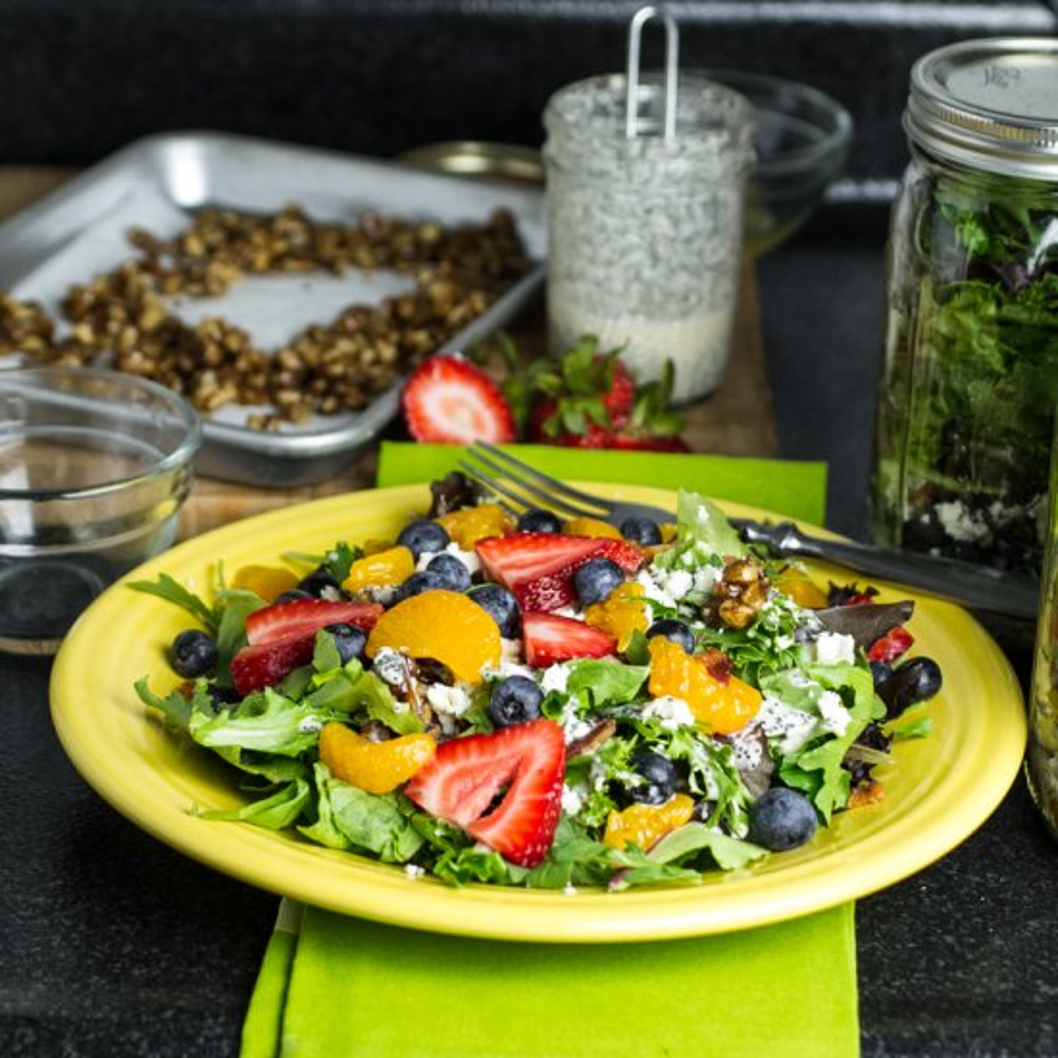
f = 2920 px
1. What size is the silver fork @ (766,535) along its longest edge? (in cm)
It measures roughly 18.4 centimeters.
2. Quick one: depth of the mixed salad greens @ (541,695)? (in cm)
Close to 79.9 centimeters.
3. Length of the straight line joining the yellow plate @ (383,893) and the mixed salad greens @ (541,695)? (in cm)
approx 7.6 centimeters
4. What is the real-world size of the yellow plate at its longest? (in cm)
close to 25.5 centimeters
